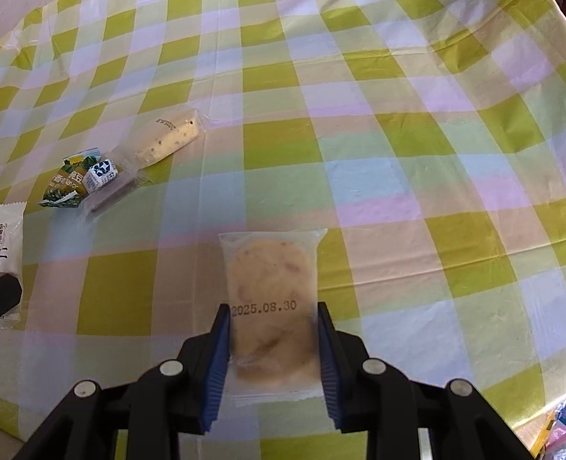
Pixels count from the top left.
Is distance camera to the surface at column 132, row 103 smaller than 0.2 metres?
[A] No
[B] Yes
[A]

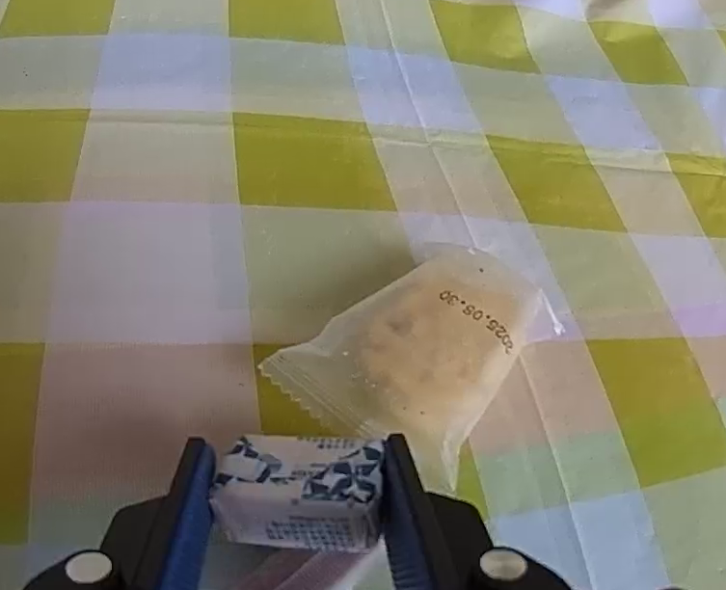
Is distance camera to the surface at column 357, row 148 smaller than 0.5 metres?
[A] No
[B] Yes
[B]

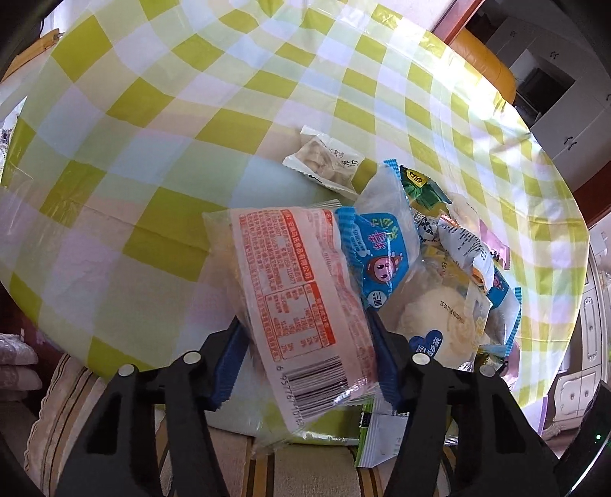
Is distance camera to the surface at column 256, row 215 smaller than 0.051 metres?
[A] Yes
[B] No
[B]

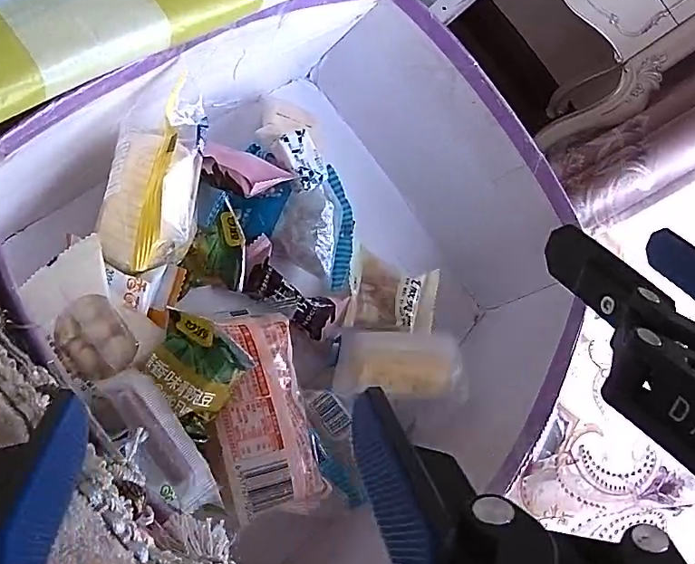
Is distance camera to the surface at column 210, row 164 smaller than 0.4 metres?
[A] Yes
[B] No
[A]

